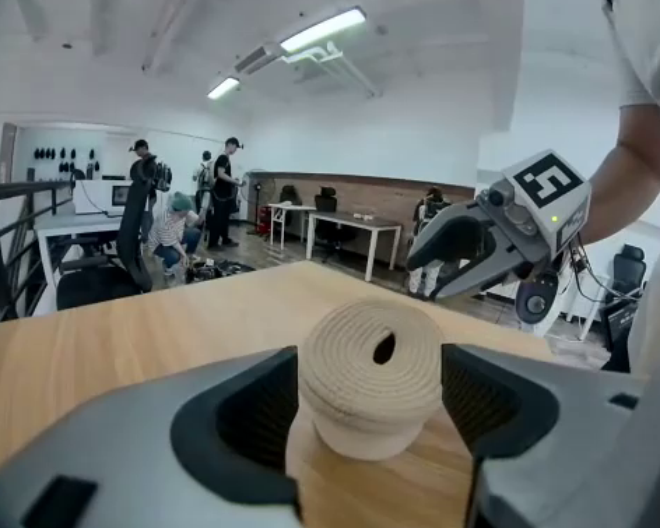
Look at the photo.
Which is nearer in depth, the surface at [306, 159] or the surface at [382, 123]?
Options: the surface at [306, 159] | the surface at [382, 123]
the surface at [382, 123]
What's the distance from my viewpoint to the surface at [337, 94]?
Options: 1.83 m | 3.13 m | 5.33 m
3.13 m
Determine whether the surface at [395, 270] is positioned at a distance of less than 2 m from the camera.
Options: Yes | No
No
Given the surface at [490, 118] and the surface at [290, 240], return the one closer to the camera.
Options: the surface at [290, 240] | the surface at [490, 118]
the surface at [490, 118]
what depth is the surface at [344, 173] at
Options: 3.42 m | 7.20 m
3.42 m
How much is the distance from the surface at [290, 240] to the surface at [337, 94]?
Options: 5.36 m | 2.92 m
2.92 m
